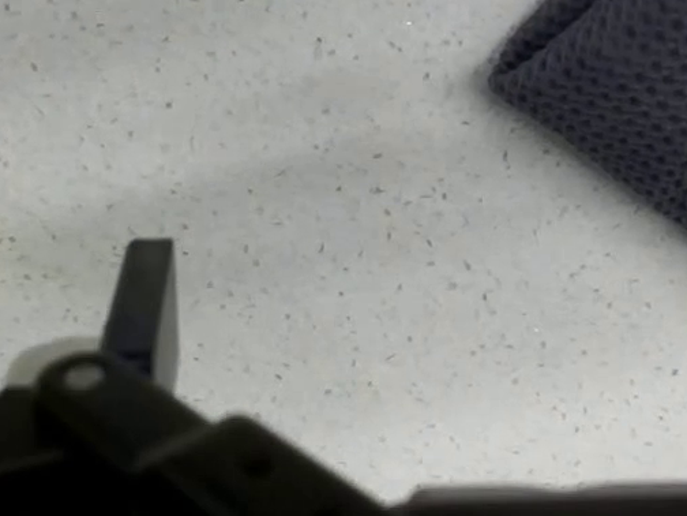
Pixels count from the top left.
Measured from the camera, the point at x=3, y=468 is 11 cm away.
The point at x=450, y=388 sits 40 cm from the camera.
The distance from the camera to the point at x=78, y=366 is 11 cm.
